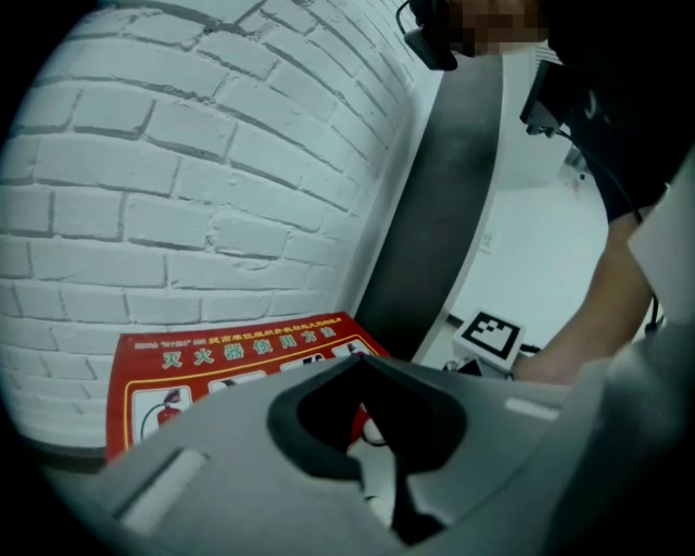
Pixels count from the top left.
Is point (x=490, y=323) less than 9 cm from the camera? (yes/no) No.
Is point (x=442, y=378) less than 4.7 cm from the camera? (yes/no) No.
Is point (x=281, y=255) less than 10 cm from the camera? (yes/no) No.
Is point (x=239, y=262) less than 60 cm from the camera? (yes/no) Yes.
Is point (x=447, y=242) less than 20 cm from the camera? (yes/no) No.
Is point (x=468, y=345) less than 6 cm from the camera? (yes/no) No.
